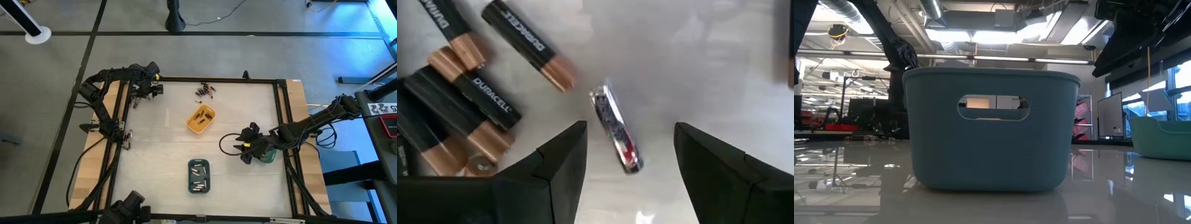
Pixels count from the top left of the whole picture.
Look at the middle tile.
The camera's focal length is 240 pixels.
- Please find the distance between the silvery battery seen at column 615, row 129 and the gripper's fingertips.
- 0.2 inches
